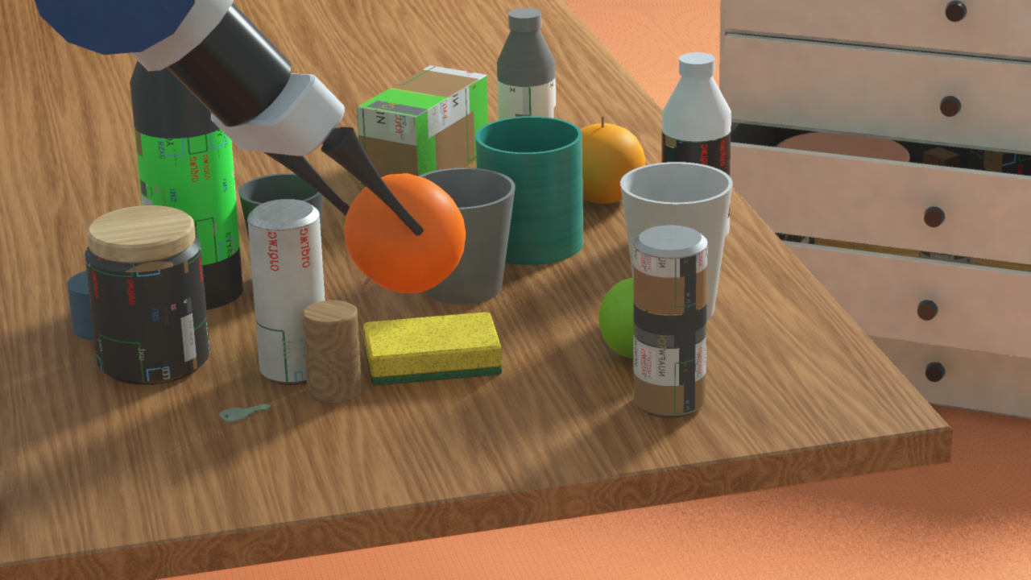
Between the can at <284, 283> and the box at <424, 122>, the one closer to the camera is the can.
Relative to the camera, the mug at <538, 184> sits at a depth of 6.3 ft.
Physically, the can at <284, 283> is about 0.5 ft in length.
